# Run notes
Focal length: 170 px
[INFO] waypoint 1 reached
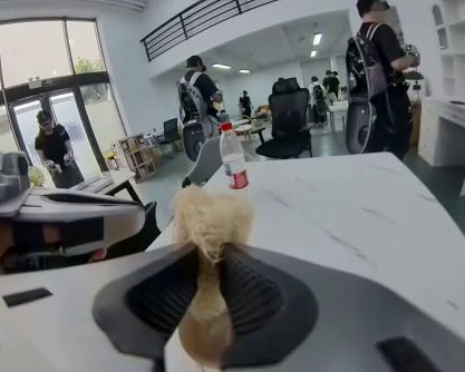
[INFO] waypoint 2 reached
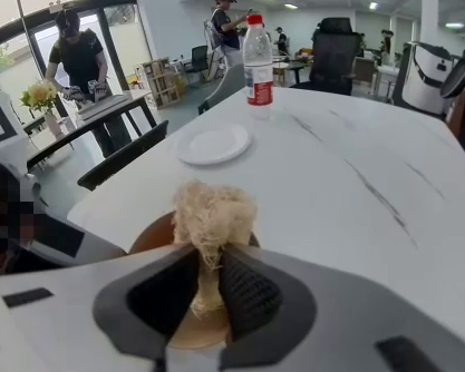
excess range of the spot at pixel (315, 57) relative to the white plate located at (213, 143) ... 3.5 feet
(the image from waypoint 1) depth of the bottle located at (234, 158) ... 1.4 feet
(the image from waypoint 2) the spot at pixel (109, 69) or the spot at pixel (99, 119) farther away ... the spot at pixel (109, 69)
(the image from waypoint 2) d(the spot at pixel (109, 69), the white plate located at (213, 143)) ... 13.7 feet
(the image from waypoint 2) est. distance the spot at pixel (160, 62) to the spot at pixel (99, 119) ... 8.1 feet
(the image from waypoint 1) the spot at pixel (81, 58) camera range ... 7.5 feet
